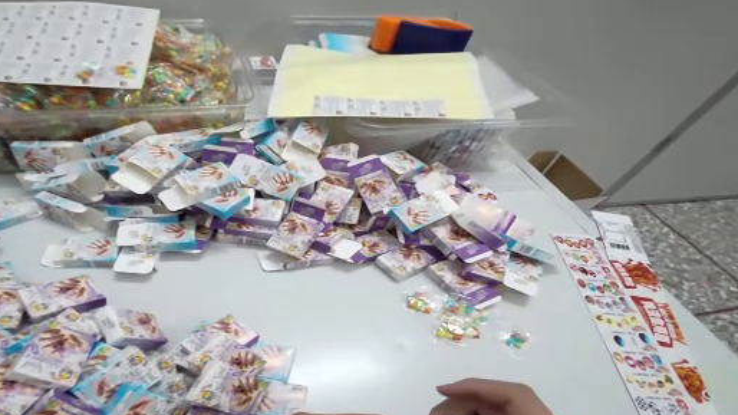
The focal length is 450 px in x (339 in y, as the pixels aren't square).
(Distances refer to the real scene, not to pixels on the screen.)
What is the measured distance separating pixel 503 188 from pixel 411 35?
353mm

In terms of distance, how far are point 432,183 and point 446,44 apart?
0.375 metres

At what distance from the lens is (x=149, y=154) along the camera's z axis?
1.567 ft

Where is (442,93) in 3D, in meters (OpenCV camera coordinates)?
(0.086, -0.185, 0.621)

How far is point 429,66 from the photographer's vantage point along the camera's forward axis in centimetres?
67.0

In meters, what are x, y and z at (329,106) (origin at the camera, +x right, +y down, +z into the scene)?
(-0.052, -0.159, 0.576)

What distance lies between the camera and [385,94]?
24.06 inches

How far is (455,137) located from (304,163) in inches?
8.69

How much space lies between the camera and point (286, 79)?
24.56 inches

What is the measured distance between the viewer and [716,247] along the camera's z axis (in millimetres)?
1936

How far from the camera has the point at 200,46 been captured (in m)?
0.704

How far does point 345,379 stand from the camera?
16.38 inches

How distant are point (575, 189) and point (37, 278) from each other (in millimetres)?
1297

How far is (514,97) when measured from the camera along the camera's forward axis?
626 millimetres

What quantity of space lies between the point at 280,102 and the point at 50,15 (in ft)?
1.066

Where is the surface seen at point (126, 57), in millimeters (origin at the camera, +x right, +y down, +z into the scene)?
(-290, -235, 544)

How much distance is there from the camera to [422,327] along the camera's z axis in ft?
1.543
